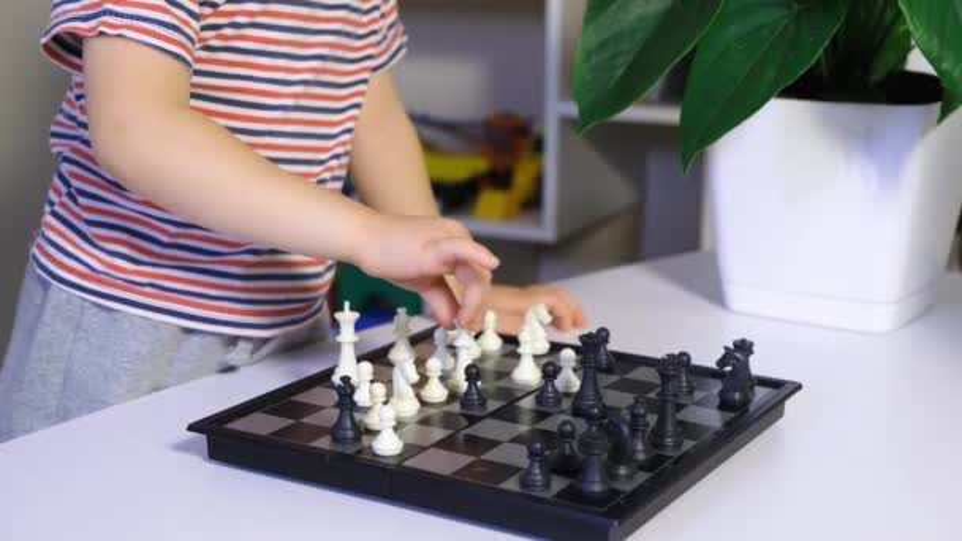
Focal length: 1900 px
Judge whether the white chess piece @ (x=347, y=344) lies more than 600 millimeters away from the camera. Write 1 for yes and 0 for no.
1

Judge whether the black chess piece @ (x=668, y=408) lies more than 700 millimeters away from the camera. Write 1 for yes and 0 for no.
1

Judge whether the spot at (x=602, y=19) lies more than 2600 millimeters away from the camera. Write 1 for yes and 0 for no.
0

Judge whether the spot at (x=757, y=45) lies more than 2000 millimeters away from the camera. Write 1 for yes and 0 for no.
0

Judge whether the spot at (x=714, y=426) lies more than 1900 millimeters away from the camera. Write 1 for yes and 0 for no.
0

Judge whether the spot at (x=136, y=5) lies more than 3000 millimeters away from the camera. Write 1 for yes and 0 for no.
0

